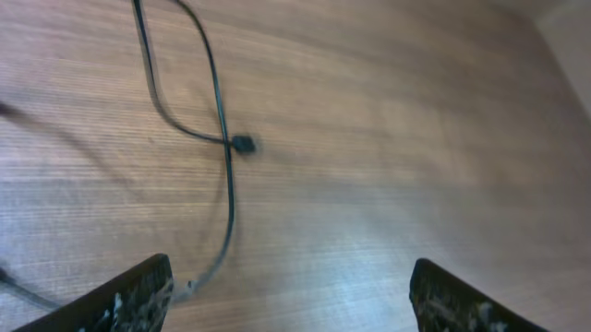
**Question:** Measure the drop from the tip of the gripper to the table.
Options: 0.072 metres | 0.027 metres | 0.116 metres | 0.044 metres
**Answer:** 0.116 metres

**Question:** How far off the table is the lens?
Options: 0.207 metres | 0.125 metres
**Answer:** 0.207 metres

